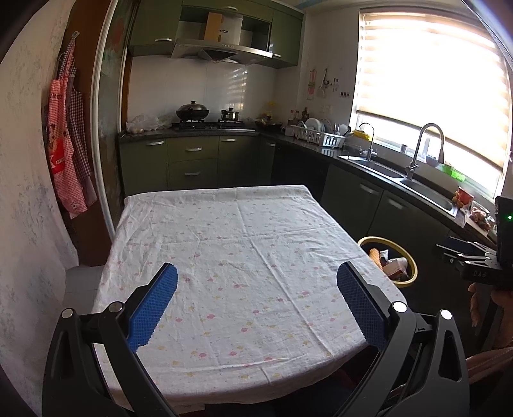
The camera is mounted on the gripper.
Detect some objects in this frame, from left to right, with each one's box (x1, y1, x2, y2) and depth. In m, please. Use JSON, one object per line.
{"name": "white floral tablecloth", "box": [93, 186, 405, 405], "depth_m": 0.285}
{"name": "gas stove", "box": [172, 120, 256, 132], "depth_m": 1.661}
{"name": "small metal pot", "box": [176, 101, 209, 121], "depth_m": 1.547}
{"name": "small metal pot", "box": [221, 107, 239, 122], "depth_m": 1.797}
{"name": "white dish rack", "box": [291, 126, 345, 148], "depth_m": 1.418}
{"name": "stainless steel sink", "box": [348, 157, 404, 179], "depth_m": 1.171}
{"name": "yellow-rimmed trash bin", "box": [358, 236, 418, 288], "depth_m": 0.584}
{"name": "chrome faucet", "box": [405, 123, 445, 180], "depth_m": 0.943}

